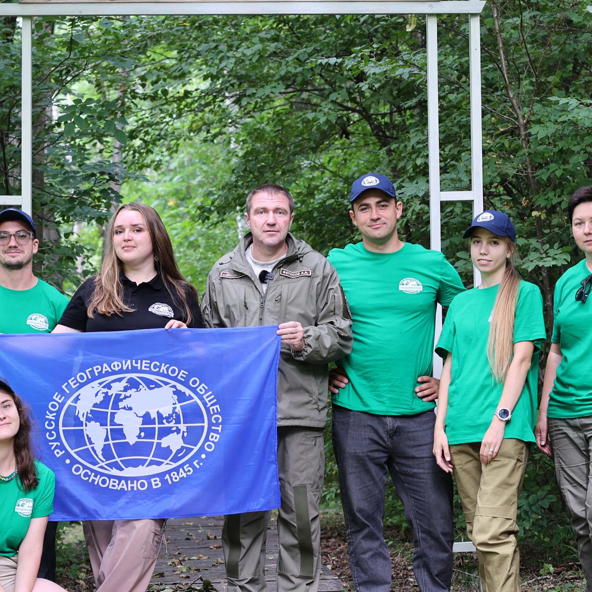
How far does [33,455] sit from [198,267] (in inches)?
600

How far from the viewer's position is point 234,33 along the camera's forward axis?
29.2 feet

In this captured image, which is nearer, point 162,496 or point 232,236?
point 162,496

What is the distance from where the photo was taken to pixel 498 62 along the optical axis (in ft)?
24.4

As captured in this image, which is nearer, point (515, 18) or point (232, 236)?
point (515, 18)

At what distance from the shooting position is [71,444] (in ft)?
16.2

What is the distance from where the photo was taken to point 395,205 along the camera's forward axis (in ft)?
17.1

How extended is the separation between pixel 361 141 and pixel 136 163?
8.09 ft

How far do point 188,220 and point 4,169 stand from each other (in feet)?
45.6

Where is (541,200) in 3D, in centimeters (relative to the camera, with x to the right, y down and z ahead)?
(169, -66, 686)

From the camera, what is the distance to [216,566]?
7.72 m

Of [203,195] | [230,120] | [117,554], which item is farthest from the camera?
[203,195]

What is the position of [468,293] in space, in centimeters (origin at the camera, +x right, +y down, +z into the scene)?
(88, -1, 509)

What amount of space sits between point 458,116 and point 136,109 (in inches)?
180

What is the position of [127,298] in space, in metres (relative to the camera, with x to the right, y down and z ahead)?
(-0.87, 0.02, 5.04)

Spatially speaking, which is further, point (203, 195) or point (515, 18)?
point (203, 195)

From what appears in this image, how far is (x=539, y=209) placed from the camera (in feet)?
23.3

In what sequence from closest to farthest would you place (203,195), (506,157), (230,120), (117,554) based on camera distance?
(117,554), (506,157), (230,120), (203,195)

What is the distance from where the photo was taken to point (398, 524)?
8799mm

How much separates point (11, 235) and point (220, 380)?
4.46ft

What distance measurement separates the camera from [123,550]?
4.85 metres

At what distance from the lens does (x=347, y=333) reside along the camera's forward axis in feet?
16.1

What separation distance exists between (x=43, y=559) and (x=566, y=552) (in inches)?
153
